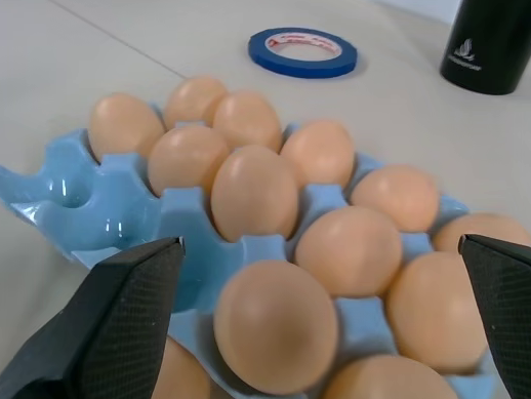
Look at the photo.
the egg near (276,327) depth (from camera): 12.9 cm
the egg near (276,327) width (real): 4.5 cm
